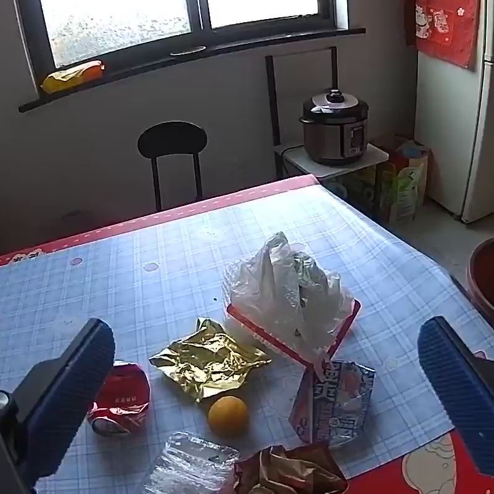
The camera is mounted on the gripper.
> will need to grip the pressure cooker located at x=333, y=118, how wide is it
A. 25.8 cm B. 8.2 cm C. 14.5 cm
A
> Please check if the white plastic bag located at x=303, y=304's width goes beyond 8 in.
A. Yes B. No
B
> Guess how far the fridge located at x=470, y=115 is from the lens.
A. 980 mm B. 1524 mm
B
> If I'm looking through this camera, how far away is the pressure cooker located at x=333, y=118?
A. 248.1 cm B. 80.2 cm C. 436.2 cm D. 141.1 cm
D
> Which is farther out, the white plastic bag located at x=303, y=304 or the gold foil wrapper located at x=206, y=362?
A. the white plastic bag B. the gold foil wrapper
B
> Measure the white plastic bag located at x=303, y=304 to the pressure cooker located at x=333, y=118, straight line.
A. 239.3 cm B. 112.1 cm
B
